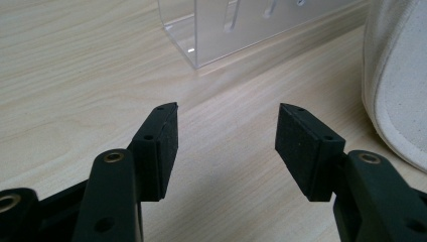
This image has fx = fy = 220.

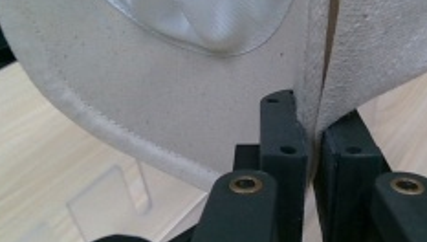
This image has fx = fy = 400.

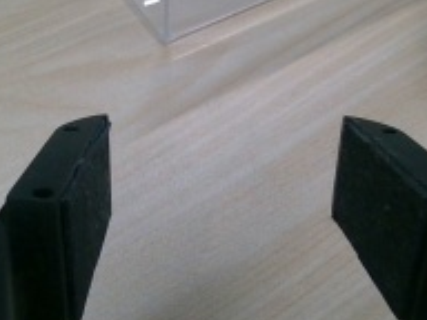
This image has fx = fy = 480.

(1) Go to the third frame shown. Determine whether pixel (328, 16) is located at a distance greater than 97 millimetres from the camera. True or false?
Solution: True
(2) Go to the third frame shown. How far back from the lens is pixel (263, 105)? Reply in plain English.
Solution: Roughly 177 millimetres from the viewpoint.
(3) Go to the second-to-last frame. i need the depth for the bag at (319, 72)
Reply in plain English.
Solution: I'd estimate 87 millimetres.
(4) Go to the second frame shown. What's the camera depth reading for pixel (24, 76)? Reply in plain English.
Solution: That's 427 millimetres.
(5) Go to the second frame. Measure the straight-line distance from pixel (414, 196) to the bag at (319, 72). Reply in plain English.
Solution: approx 34 millimetres
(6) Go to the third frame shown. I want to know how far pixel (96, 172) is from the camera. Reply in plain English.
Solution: 91 millimetres from the camera.
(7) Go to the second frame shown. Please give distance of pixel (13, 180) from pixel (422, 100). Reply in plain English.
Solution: About 315 millimetres apart.
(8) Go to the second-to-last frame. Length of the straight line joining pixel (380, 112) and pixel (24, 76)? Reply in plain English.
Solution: About 342 millimetres, straight-line.
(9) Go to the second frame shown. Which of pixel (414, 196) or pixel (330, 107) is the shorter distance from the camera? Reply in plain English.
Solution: Pixel (414, 196) is nearer.
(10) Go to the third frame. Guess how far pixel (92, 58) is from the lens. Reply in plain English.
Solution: 182 millimetres or so.
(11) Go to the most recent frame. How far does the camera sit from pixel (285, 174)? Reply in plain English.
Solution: Approximately 164 millimetres.
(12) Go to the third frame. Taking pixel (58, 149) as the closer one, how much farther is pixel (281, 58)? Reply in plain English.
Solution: Pixel (281, 58) sits 105 millimetres further back.
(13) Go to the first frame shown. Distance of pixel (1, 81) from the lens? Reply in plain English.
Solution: 168 millimetres or so.
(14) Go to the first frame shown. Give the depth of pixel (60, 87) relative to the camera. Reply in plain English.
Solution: Estimated at 168 millimetres.
